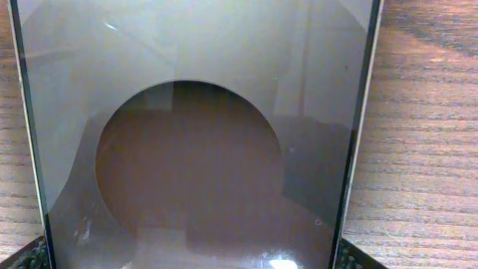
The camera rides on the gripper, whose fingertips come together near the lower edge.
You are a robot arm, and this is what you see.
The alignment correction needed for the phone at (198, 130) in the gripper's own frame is 0.000 metres to the right and 0.041 metres up.
